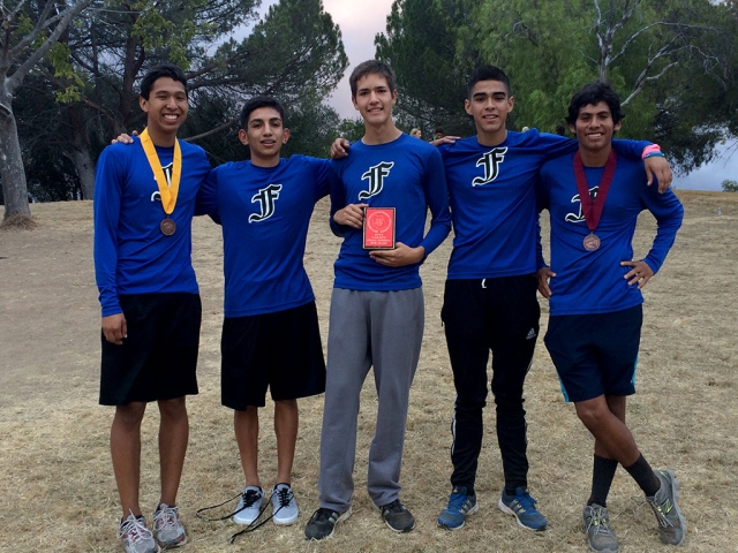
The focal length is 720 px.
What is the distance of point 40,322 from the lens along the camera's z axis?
27.4ft

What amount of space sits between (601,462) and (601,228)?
1.13 meters

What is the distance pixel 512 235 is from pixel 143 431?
118 inches

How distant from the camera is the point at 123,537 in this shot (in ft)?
10.9

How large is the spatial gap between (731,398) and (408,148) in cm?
359

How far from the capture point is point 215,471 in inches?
169

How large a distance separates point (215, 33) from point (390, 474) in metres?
21.6

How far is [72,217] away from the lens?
1523 cm

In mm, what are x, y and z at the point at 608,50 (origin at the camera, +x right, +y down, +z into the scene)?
(7045, -6672, 21312)

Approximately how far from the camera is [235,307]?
11.5 feet

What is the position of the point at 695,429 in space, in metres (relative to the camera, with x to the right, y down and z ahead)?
(2.17, 1.02, 4.81)

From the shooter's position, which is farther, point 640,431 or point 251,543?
point 640,431

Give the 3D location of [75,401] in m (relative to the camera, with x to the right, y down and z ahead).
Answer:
(-2.31, 0.98, 5.70)

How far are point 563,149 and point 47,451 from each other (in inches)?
145

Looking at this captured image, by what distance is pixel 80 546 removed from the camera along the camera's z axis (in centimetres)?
344

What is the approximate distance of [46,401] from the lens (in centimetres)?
572

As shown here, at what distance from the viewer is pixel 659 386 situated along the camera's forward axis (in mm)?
5723

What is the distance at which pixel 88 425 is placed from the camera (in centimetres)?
512

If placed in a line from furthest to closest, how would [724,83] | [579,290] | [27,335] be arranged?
[724,83]
[27,335]
[579,290]

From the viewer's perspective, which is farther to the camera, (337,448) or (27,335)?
(27,335)

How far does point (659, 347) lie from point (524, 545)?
4.13m

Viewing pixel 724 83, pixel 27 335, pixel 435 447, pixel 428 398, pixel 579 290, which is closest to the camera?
pixel 579 290

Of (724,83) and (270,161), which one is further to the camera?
(724,83)
